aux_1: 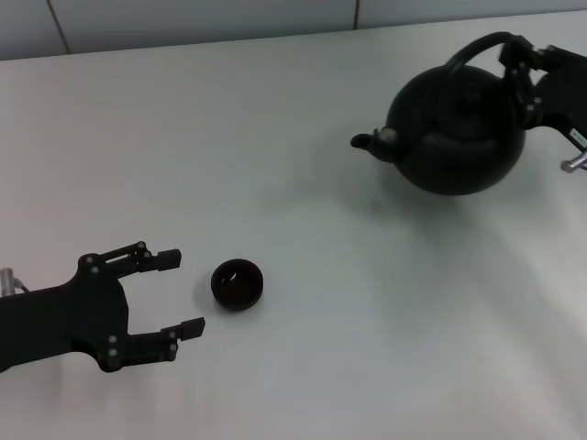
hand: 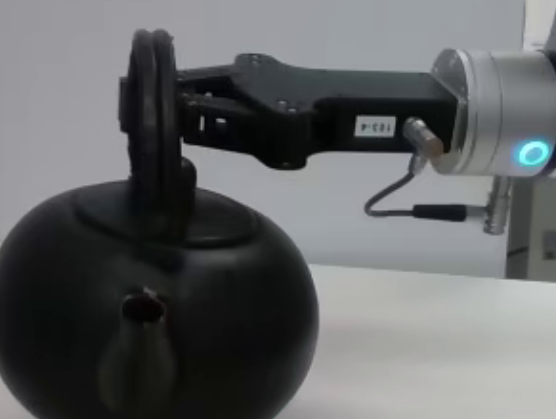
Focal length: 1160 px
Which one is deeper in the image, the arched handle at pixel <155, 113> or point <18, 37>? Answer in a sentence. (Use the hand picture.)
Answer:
Comparing how far point <18, 37> and the arched handle at pixel <155, 113> are from the camera, the farther is point <18, 37>.
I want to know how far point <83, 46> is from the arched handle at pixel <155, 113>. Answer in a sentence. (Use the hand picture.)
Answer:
The arched handle at pixel <155, 113> lies at a distance from point <83, 46> of about 45.2 cm.
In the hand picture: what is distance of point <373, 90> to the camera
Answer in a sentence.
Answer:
Point <373, 90> sits 49.7 cm from the camera.
